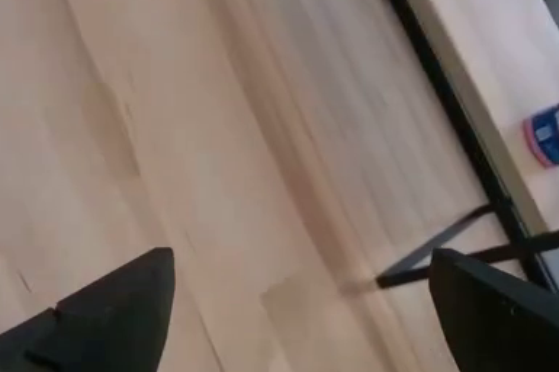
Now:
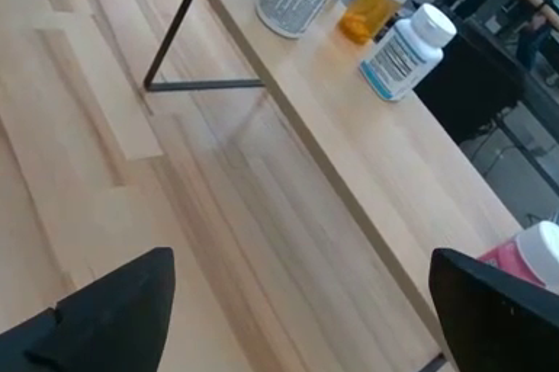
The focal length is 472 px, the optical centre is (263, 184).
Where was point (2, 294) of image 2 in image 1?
[34, 90]
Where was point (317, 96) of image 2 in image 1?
out of view
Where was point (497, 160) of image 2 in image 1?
hidden
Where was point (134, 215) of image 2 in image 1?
[174, 28]
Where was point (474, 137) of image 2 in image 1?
hidden
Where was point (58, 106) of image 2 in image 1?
out of view
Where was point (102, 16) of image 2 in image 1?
out of view
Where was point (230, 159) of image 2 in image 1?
out of view
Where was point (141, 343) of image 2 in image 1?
on the gripper
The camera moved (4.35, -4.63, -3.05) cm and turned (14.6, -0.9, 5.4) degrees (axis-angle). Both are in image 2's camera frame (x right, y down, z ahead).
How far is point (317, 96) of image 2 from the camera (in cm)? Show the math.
Match in image 1: out of view, so can't triangulate
Depth by eye ≈ 39.7 cm
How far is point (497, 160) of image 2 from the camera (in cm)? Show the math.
Match in image 1: hidden, so can't triangulate
Depth by eye ≈ 267.3 cm
